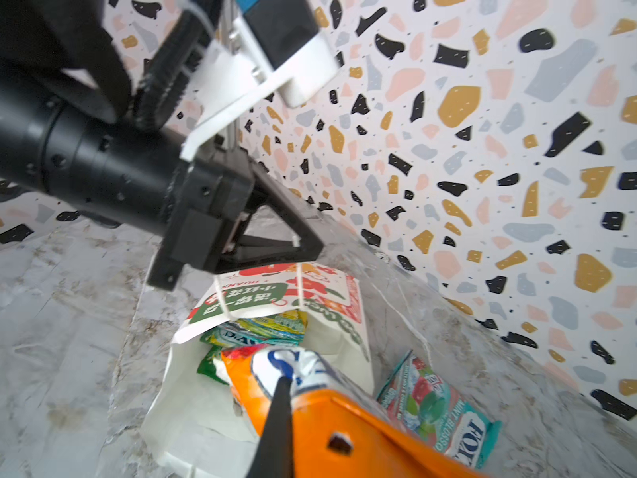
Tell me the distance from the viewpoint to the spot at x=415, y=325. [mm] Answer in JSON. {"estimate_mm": 552}
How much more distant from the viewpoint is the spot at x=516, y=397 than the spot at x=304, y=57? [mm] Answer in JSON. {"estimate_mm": 367}
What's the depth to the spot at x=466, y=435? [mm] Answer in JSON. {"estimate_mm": 406}
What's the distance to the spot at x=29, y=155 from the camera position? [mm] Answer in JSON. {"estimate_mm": 103}
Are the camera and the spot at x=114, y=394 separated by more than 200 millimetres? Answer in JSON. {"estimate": true}
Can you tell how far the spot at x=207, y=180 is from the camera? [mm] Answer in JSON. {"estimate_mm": 113}
